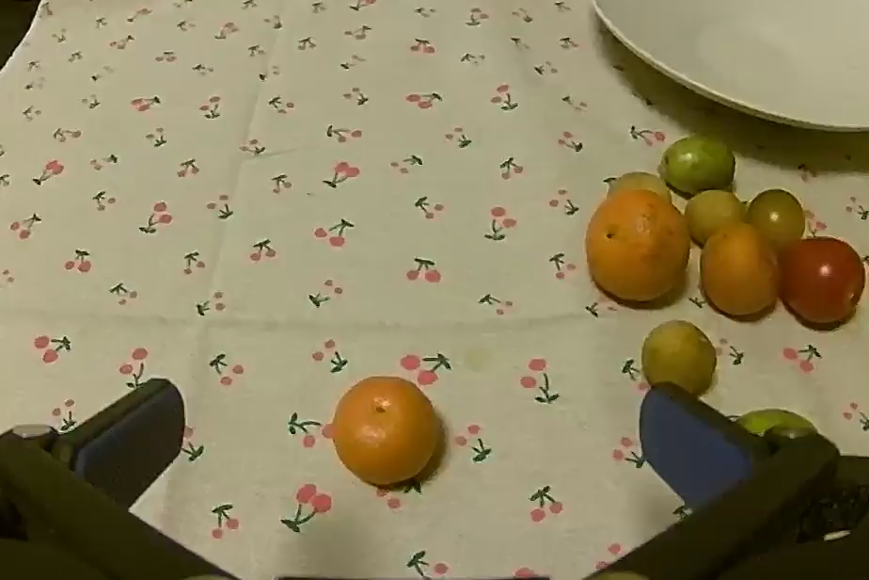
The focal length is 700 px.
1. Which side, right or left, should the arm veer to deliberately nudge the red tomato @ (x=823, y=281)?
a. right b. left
a. right
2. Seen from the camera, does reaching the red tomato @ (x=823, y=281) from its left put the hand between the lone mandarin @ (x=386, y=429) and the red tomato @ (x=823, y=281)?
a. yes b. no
a. yes
